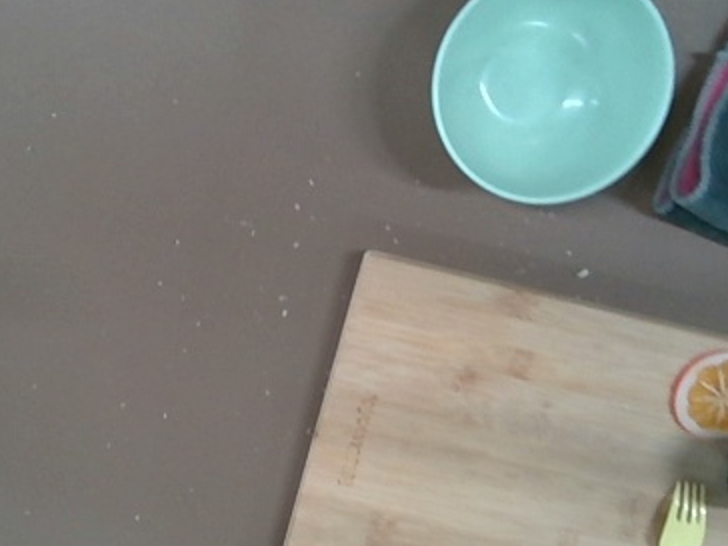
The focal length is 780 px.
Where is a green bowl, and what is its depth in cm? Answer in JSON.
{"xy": [555, 63], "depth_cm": 42.0}
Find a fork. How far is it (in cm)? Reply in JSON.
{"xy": [685, 523], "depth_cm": 48.5}
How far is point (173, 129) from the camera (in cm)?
46.4
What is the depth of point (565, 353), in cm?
47.0
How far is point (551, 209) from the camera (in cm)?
46.0
